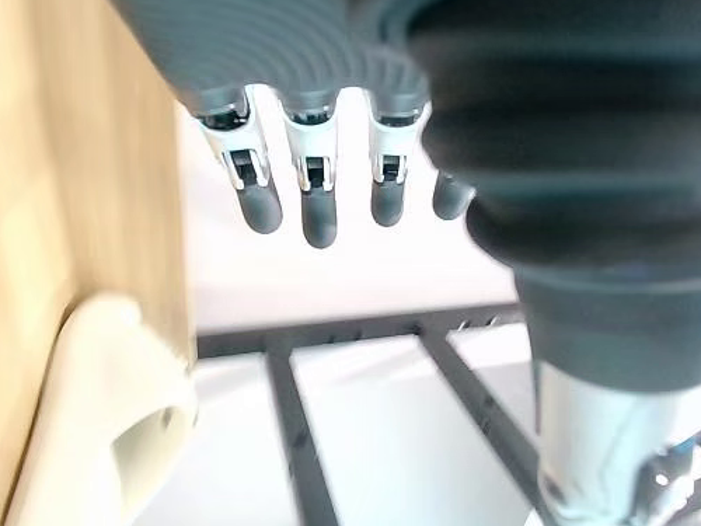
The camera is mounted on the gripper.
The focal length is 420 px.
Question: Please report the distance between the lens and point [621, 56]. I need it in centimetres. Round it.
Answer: 4 centimeters.

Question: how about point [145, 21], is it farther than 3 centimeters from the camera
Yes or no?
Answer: Yes.

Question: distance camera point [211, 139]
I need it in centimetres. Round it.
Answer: 13 centimeters.

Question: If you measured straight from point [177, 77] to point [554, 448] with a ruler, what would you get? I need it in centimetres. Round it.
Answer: 10 centimeters.

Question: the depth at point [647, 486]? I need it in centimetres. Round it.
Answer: 7 centimeters.

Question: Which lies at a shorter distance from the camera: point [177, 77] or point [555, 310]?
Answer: Point [555, 310].

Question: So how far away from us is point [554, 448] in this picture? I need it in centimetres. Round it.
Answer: 8 centimeters.

